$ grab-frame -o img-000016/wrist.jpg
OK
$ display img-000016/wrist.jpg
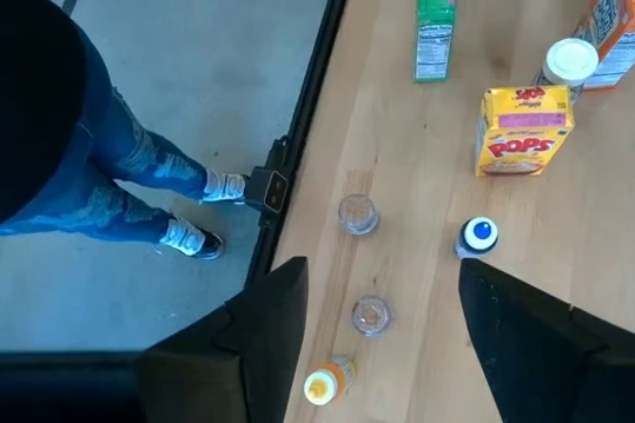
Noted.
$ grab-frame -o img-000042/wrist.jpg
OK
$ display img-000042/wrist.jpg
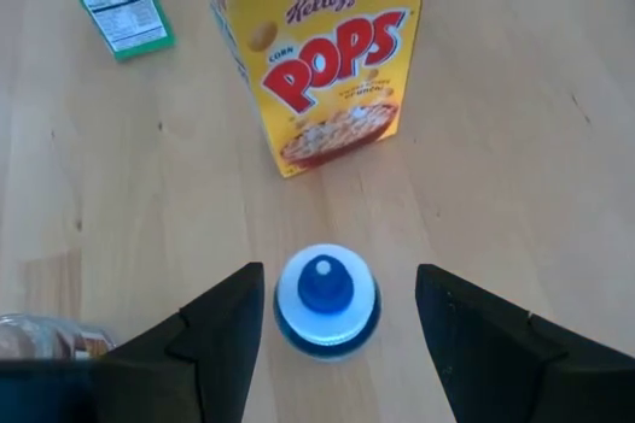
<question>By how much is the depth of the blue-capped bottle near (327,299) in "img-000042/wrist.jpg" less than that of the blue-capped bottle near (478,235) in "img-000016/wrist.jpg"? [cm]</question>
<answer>23.3 cm</answer>
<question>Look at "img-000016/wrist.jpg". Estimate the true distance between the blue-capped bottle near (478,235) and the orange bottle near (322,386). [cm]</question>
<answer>approx. 18.9 cm</answer>
